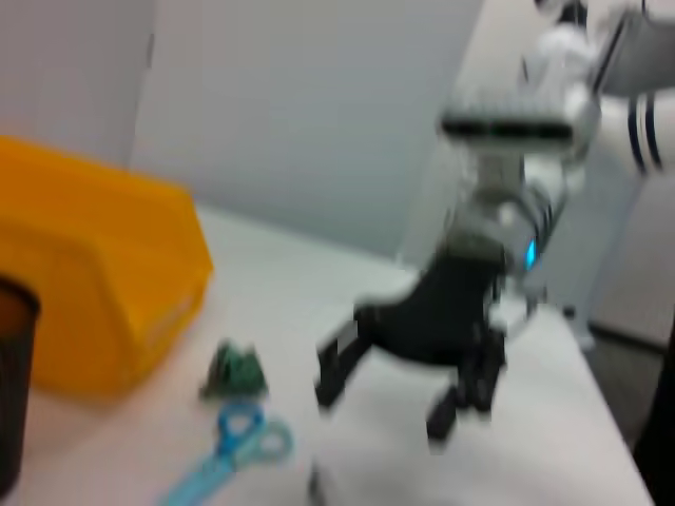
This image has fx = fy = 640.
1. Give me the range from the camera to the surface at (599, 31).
I'd say 179.9 centimetres.
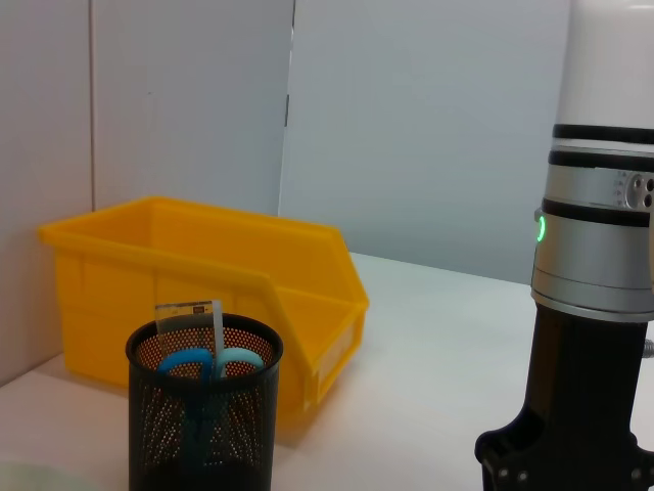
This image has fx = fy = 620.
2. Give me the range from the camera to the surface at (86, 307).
I'd say 46.4 centimetres.
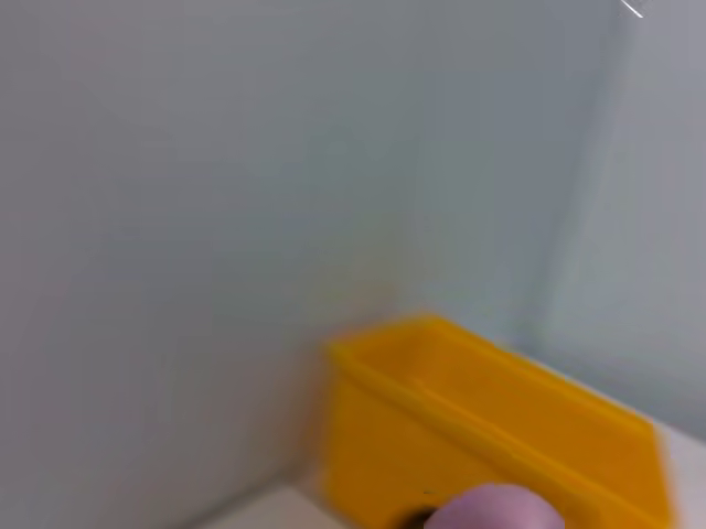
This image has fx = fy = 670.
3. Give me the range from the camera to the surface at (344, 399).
I'd say 45.1 centimetres.
